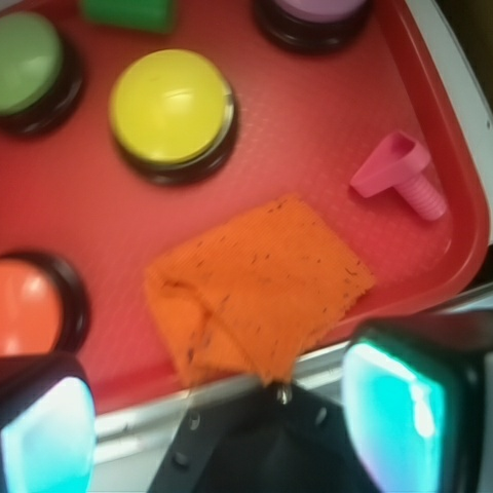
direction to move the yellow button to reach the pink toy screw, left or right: right
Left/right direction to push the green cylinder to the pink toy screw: right.
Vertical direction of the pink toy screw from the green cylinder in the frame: down
